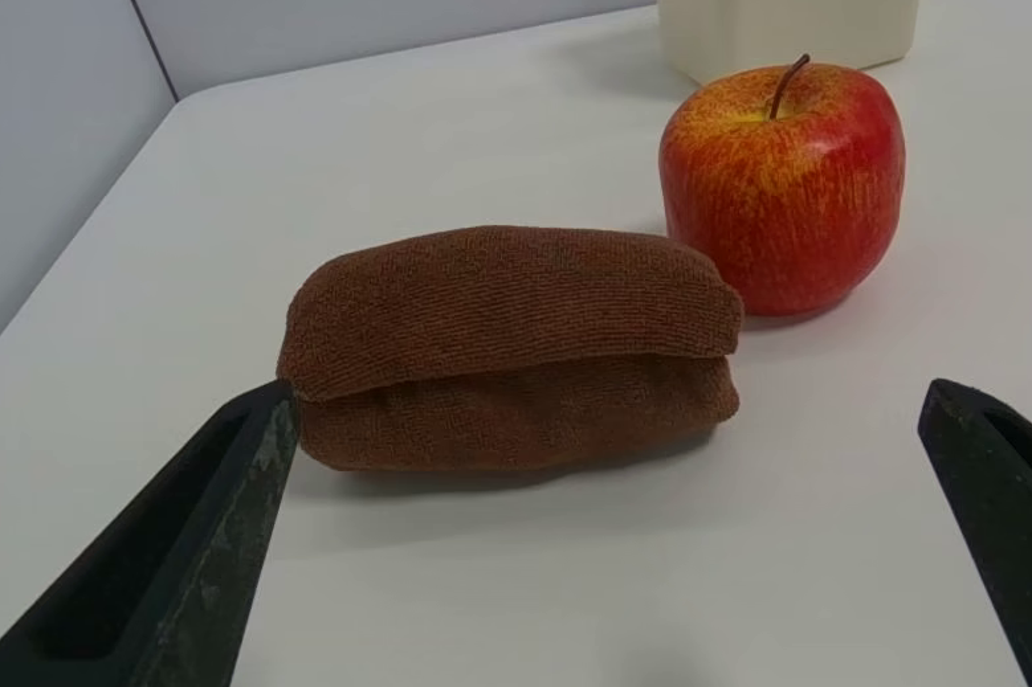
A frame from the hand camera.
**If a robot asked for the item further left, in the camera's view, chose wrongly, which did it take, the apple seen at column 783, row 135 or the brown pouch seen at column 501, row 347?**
the apple

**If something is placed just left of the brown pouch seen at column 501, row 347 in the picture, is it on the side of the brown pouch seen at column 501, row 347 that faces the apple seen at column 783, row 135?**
no

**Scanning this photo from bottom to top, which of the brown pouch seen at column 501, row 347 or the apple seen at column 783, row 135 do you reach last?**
the apple

